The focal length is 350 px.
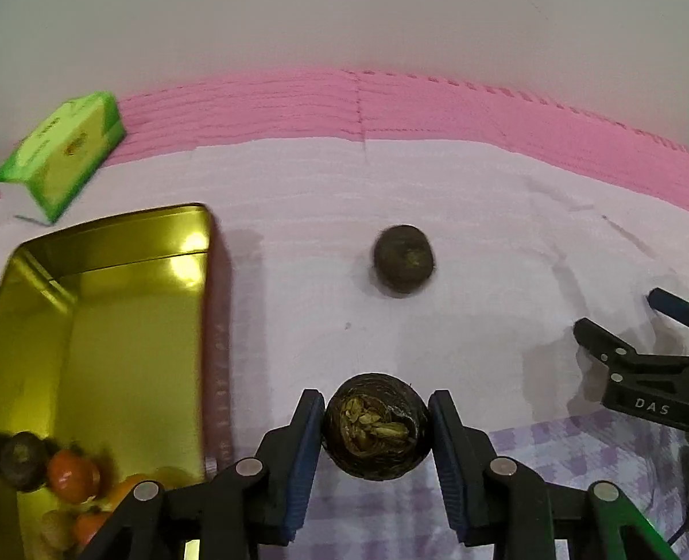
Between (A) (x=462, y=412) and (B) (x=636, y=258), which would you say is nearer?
(A) (x=462, y=412)

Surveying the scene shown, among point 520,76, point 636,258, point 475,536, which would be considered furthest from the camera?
point 520,76

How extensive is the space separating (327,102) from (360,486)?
33.1 centimetres

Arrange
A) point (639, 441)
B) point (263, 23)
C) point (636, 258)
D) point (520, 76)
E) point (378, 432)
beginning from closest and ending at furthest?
point (378, 432) < point (639, 441) < point (636, 258) < point (263, 23) < point (520, 76)

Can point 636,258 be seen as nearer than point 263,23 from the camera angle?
Yes

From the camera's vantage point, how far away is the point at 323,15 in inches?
12.17

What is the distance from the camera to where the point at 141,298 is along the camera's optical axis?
0.668 feet

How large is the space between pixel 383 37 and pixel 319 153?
0.620ft

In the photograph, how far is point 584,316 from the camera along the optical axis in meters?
0.201

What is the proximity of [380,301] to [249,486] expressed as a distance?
0.151 m

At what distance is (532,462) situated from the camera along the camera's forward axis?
157mm

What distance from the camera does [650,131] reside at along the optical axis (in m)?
0.379

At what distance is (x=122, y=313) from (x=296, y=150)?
0.609 feet

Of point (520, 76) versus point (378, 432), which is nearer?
point (378, 432)

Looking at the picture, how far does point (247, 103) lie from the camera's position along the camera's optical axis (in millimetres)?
329

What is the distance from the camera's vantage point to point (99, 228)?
0.606 feet

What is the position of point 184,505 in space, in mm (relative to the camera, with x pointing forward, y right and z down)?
(66, -40, 52)

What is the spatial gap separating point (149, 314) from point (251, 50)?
1.043ft

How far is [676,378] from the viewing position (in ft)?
0.396

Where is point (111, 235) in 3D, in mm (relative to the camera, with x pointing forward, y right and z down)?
(191, -150, -31)

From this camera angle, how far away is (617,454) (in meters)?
0.152

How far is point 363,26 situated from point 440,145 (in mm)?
180

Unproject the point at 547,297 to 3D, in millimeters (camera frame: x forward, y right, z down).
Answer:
(214, 138, 10)
